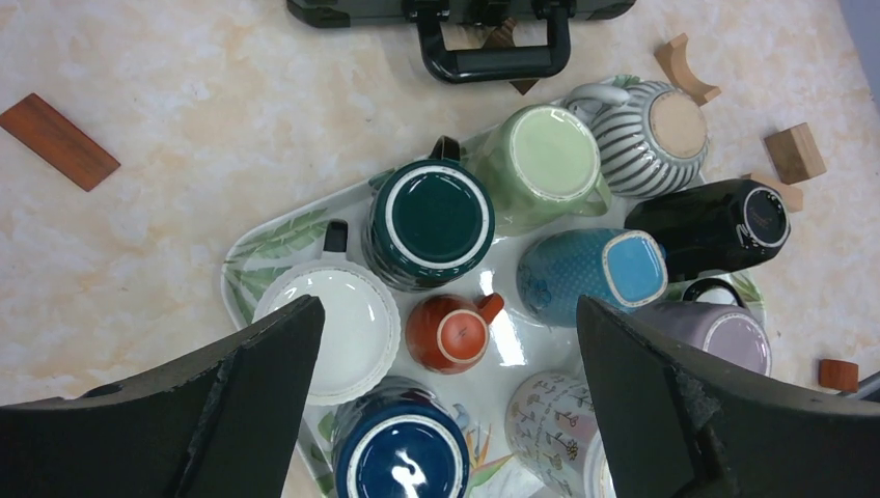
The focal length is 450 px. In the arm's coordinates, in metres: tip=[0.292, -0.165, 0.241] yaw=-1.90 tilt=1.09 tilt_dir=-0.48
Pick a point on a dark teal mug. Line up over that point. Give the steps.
Dark teal mug: at (429, 230)
Spot straight below the gripper: (390, 320)
Offset right in the picture ≈ 0.025 m
Offset up in the picture ≈ 0.058 m
Picture right, in the arm's axes = (cos(yaw), sin(yaw)) = (cos(-1.90), sin(-1.90)) = (-0.323, -0.946)
Picture up, in the arm's axes = (-sin(yaw), cos(yaw)) = (0.946, -0.323)
Move = offset right · picture right + offset up · picture up = 0.025 · (-0.323, -0.946) + 0.058 · (0.946, -0.323) = (0.047, -0.042) m
New position = tip + move = (0.292, -0.165) + (0.047, -0.042) = (0.339, -0.207) m
Distance to move = √(0.047² + (-0.042)²) = 0.063 m
Lined up to begin with (within 0.02 m)? 0.063 ≥ 0.02, so no
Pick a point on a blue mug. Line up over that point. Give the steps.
Blue mug: at (600, 264)
Spot straight below the gripper: (390, 320)
Offset right in the picture ≈ 0.138 m
Offset up in the picture ≈ 0.039 m
Picture right, in the arm's axes = (cos(yaw), sin(yaw)) = (cos(-1.90), sin(-1.90)) = (-0.323, -0.946)
Picture up, in the arm's axes = (-sin(yaw), cos(yaw)) = (0.946, -0.323)
Move = offset right · picture right + offset up · picture up = 0.138 · (-0.323, -0.946) + 0.039 · (0.946, -0.323) = (-0.008, -0.143) m
New position = tip + move = (0.292, -0.165) + (-0.008, -0.143) = (0.284, -0.308) m
Distance to move = √((-0.008)² + (-0.143)²) = 0.143 m
Lined up to begin with (within 0.02 m)? 0.143 ≥ 0.02, so no
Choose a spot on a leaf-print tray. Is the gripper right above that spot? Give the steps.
Leaf-print tray: at (532, 348)
Spot straight below the gripper: (390, 320)
Offset right in the picture ≈ 0.139 m
Offset up in the picture ≈ -0.018 m
Picture right, in the arm's axes = (cos(yaw), sin(yaw)) = (cos(-1.90), sin(-1.90)) = (-0.323, -0.946)
Picture up, in the arm's axes = (-sin(yaw), cos(yaw)) = (0.946, -0.323)
Move = offset right · picture right + offset up · picture up = 0.139 · (-0.323, -0.946) + (-0.018) · (0.946, -0.323) = (-0.062, -0.126) m
New position = tip + move = (0.292, -0.165) + (-0.062, -0.126) = (0.230, -0.291) m
Distance to move = √((-0.062)² + (-0.126)²) = 0.140 m
Lined up (within 0.02 m)? 0.140 ≥ 0.02, so no
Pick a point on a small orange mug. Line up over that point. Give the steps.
Small orange mug: at (447, 324)
Spot straight below the gripper: (390, 320)
Offset right in the picture ≈ 0.046 m
Offset up in the picture ≈ 0.000 m
Picture right, in the arm's axes = (cos(yaw), sin(yaw)) = (cos(-1.90), sin(-1.90)) = (-0.323, -0.946)
Picture up, in the arm's axes = (-sin(yaw), cos(yaw)) = (0.946, -0.323)
Move = offset right · picture right + offset up · picture up = 0.046 · (-0.323, -0.946) + 0.000 · (0.946, -0.323) = (-0.015, -0.044) m
New position = tip + move = (0.292, -0.165) + (-0.015, -0.044) = (0.277, -0.209) m
Distance to move = √((-0.015)² + (-0.044)²) = 0.046 m
Lined up to begin with (within 0.02 m)? 0.046 ≥ 0.02, so no
